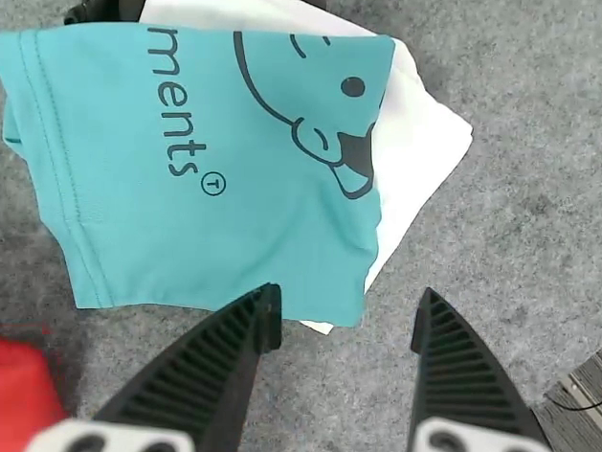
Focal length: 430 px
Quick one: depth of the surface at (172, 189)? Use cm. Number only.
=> 20.4
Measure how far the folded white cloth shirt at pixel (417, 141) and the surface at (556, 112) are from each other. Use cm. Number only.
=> 10.5
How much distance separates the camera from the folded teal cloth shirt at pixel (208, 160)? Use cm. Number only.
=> 20.2
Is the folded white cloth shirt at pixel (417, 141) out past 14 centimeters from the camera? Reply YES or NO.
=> YES
